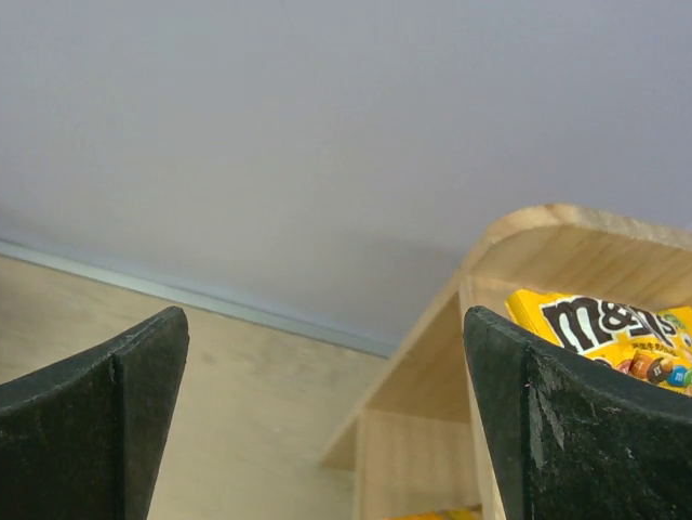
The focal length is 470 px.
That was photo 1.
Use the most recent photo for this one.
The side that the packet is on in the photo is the right.
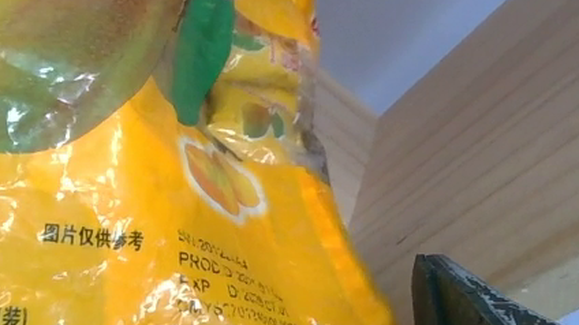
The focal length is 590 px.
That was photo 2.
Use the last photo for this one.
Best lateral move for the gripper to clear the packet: right.
